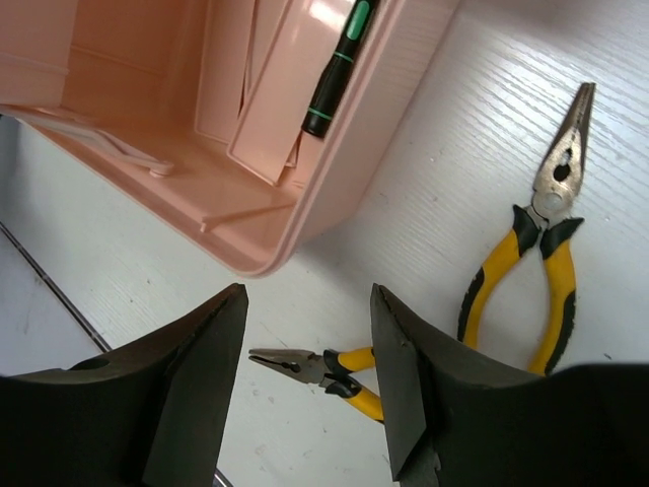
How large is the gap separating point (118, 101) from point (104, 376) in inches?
10.77

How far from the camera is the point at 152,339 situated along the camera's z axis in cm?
9.3

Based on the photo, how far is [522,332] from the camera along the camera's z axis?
0.232 meters

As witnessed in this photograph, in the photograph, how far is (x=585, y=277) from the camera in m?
0.213

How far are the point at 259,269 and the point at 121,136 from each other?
15.1 cm

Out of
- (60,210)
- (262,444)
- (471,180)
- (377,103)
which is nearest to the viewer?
(377,103)

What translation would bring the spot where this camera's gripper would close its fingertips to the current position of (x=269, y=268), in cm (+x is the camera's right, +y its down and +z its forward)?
(-1.7, -0.9, 2.0)

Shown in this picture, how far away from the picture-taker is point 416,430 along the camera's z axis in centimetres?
8.2

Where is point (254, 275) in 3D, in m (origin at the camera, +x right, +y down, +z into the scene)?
(-0.031, 0.011, 0.172)

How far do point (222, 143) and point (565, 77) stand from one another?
0.217m

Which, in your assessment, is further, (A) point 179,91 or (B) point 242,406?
(B) point 242,406

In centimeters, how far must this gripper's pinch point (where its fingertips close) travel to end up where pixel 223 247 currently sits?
6.0

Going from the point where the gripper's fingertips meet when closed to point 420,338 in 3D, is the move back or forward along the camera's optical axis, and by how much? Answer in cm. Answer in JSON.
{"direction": "back", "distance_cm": 5.5}

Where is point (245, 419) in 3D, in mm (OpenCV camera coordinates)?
(-68, 146, 341)

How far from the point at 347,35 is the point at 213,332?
0.194m

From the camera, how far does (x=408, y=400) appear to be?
89 millimetres

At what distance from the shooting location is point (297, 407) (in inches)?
12.36

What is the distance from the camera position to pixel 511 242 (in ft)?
0.718

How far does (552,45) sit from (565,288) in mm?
127

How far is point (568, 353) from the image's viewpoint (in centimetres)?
22.3

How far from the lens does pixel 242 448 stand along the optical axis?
0.348 meters

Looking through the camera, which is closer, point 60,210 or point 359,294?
point 359,294

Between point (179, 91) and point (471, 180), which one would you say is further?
point (179, 91)

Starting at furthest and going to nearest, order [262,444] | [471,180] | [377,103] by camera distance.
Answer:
[262,444], [471,180], [377,103]

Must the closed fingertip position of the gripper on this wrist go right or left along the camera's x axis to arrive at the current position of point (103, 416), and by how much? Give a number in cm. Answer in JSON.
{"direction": "left", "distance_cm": 2.5}

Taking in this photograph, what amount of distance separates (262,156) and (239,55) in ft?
0.231

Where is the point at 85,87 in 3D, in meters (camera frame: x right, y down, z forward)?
(-0.158, -0.107, 0.259)
